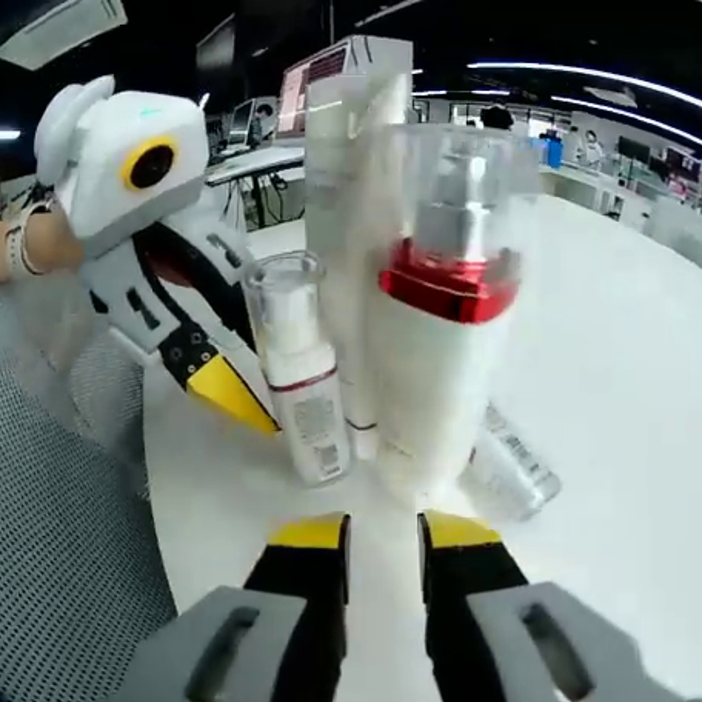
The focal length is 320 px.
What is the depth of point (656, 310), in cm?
33.3
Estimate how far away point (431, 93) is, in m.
3.994
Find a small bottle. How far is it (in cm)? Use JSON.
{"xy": [293, 370], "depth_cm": 11.4}
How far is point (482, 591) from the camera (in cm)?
5.8
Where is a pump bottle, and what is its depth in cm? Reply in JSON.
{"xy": [437, 324], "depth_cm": 8.5}
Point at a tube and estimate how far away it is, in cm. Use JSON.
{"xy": [345, 170], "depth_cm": 8.9}
